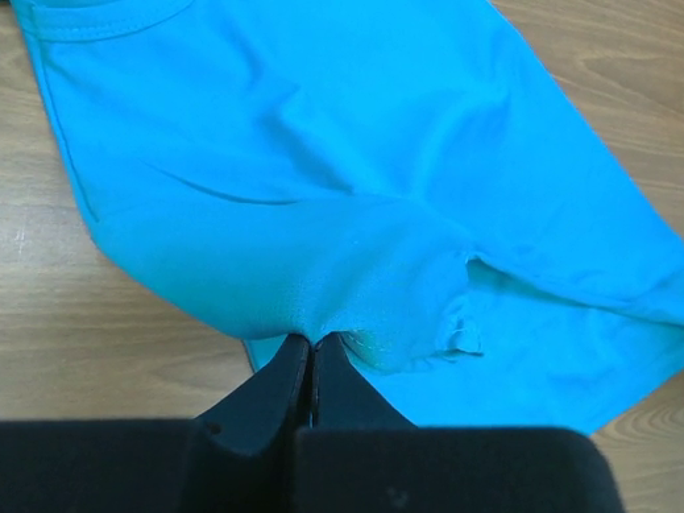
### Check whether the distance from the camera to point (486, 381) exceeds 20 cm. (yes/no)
yes

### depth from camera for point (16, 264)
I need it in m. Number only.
0.232

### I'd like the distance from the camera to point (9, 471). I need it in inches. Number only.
1.2

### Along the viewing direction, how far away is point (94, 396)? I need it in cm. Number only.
24.4

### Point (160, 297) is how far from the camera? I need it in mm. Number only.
258

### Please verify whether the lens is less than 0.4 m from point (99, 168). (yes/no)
yes

